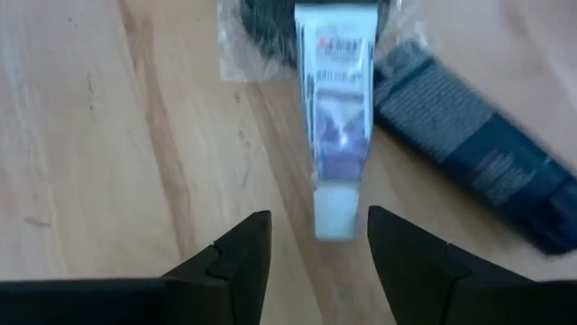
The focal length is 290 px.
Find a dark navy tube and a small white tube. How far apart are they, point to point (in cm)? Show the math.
Dark navy tube: pixel (477, 154), depth: about 10.3 cm
Small white tube: pixel (335, 117), depth: about 11.1 cm
Difference across the image: about 5.1 cm
Depth difference = 11.1 - 10.3 = 0.8 cm
Straight-line distance = sqrt(difference across the image^2 + depth difference^2) = sqrt(5.1^2 + 0.8^2) = 5.2 cm
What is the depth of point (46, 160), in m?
0.128
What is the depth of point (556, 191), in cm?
9.5
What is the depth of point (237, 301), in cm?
6.4
